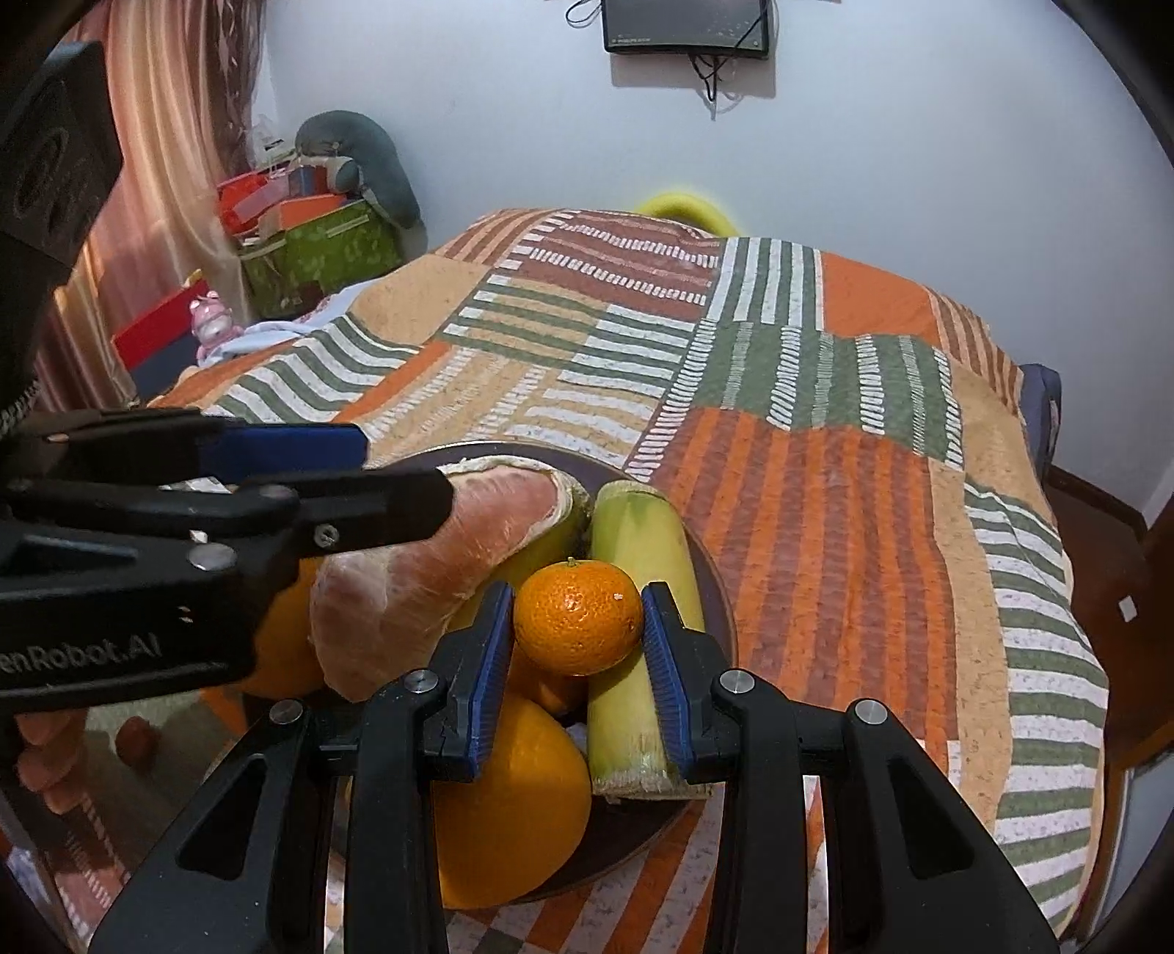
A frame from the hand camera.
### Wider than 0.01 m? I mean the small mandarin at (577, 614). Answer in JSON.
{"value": true}

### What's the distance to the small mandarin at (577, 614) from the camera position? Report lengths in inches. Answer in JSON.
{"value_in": 4.0}

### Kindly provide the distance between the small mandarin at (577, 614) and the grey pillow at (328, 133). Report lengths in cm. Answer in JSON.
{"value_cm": 170.4}

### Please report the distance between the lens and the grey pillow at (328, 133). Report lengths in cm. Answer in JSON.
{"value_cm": 99.4}

